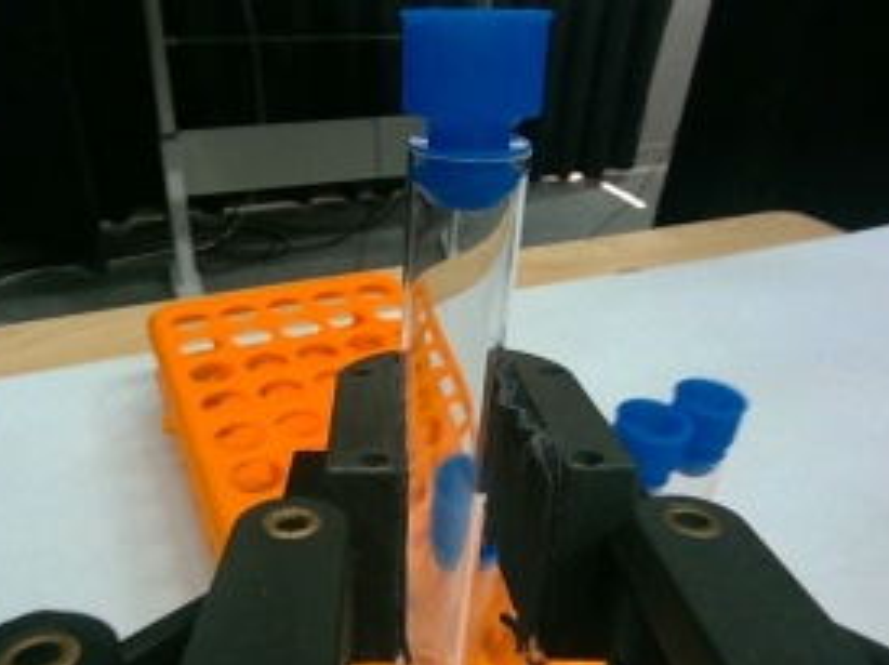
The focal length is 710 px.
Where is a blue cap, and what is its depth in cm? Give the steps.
Location: (708, 400)
Opposite edges: (708, 381), (708, 468)
Size in pixels = 468 - 381 = 87 px
Actual size ≈ 2.1 cm
Distance = focal length × actual size / size in pixels = 710 × 2.1 / 87 = 17.1 cm
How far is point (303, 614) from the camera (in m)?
0.059
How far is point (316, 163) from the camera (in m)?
1.737
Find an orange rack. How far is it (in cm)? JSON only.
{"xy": [254, 348], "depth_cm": 30.3}
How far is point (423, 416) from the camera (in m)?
0.085
